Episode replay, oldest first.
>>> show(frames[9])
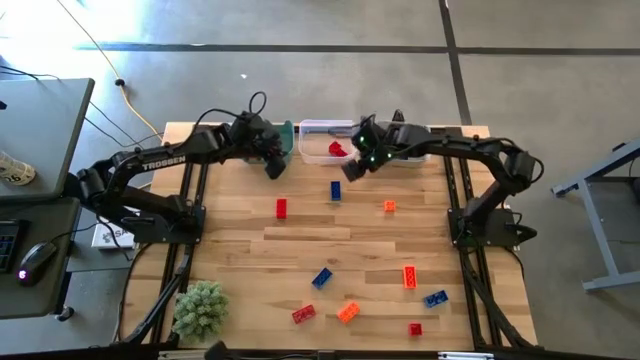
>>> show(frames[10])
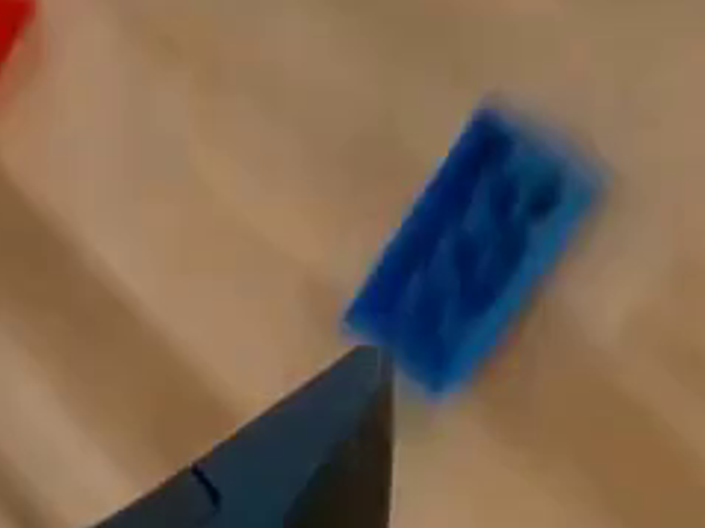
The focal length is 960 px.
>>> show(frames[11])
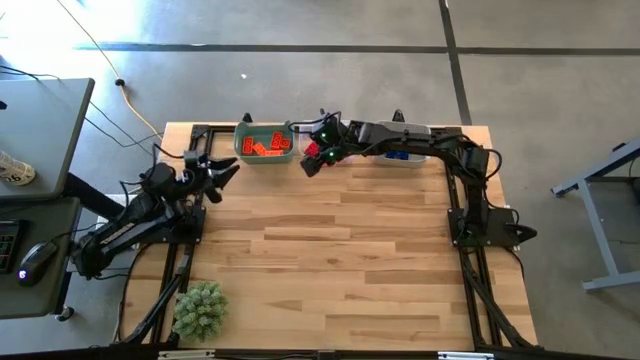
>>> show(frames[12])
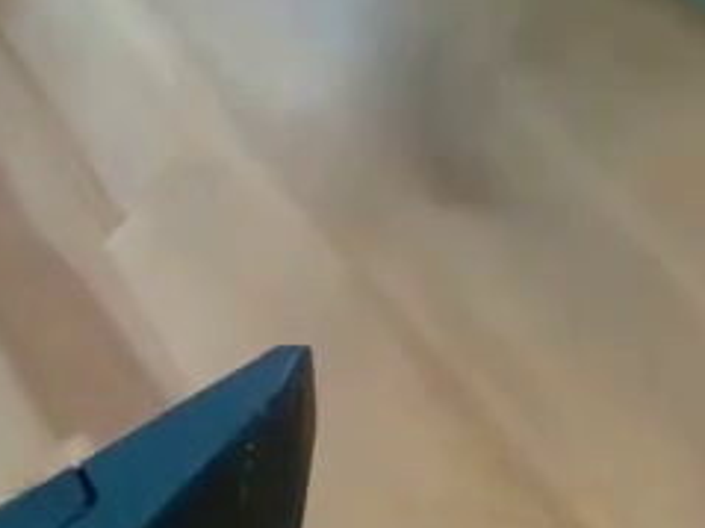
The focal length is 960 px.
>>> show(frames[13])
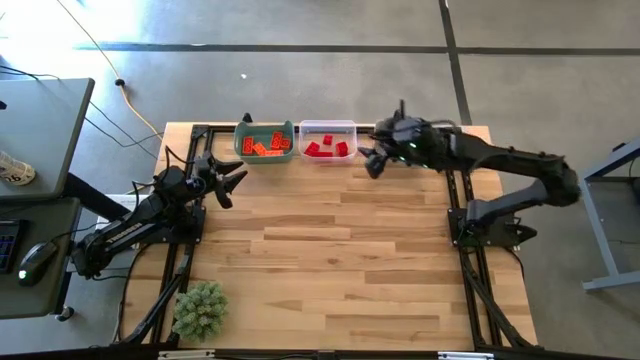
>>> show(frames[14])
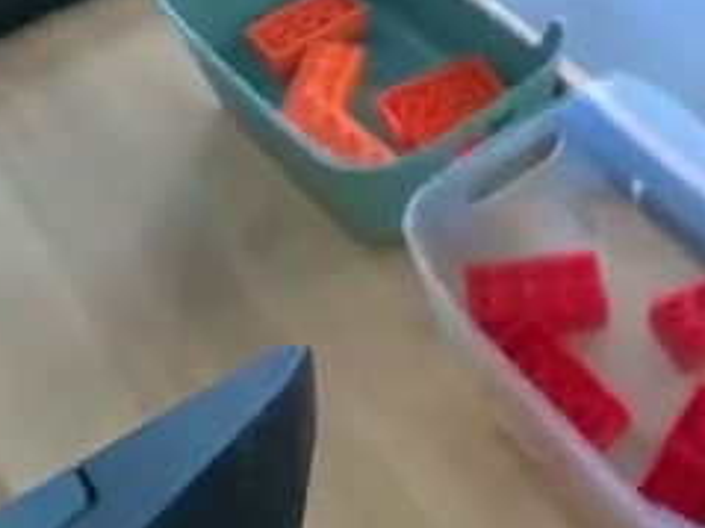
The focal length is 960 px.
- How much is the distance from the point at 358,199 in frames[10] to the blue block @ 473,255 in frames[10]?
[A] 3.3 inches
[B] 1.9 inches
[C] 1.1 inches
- B
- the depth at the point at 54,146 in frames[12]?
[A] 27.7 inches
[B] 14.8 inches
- B
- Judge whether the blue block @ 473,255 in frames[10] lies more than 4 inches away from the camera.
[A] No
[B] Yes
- B
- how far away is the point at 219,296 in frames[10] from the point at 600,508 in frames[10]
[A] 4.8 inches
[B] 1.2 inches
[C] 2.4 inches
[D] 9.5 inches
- A
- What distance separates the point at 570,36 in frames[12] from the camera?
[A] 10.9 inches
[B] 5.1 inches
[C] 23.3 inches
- A
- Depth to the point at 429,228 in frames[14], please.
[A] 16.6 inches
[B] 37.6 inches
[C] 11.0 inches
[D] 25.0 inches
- A
